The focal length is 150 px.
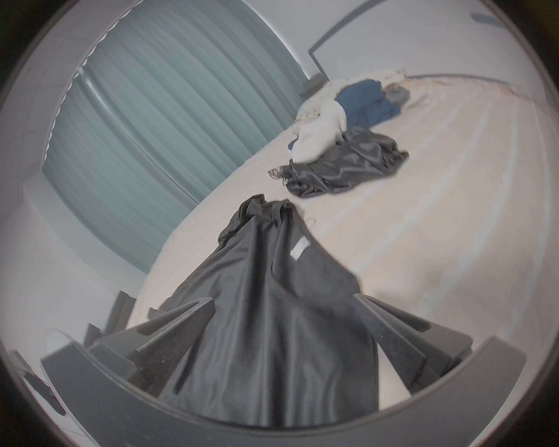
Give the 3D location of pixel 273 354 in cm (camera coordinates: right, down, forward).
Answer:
(-0.5, 13.7, 12.7)

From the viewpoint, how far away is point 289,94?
1208mm

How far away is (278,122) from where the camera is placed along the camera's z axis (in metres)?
1.306

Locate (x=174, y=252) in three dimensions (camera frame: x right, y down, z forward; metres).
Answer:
(-0.561, 0.154, 0.705)

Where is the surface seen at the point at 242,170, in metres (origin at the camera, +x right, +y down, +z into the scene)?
(-0.241, -0.354, 0.950)

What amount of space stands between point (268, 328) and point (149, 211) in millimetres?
2001

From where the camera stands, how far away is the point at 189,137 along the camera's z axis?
118.4 centimetres

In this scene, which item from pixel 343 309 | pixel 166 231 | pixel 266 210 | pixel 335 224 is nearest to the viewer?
pixel 343 309

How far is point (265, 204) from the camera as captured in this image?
0.967 ft

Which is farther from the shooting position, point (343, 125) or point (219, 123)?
point (219, 123)

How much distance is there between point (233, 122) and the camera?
48.08 inches

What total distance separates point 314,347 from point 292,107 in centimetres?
174.1

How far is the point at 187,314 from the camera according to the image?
0.065 meters

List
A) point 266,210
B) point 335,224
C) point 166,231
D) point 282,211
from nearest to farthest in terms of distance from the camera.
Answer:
1. point 335,224
2. point 282,211
3. point 266,210
4. point 166,231

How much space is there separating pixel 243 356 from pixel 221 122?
1598mm

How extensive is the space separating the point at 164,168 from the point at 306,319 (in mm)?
1770

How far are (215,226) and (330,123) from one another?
465 millimetres

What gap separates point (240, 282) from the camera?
0.770 feet

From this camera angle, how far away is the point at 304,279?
17.7 centimetres

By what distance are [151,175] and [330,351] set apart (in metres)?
1.903

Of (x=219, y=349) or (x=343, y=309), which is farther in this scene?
(x=219, y=349)

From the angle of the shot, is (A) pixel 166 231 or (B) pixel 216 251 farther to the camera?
(A) pixel 166 231

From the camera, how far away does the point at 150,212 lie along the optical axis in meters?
1.451
